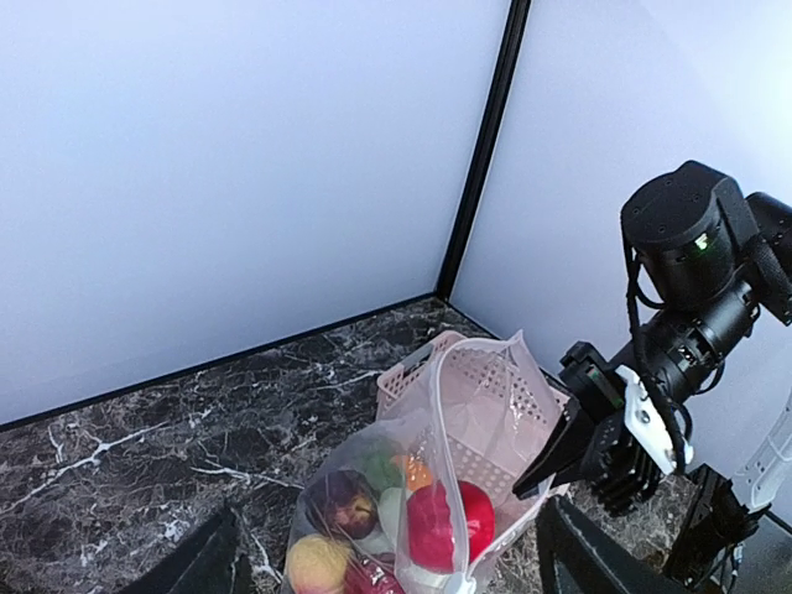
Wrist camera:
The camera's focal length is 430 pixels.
Q1. what move, relative to the hand itself, reaches the red fruit at pixel x=369, y=574
Roughly is fine. Tell me briefly.
A1. 2 centimeters to the left, 28 centimeters down and 14 centimeters forward in the hand's frame.

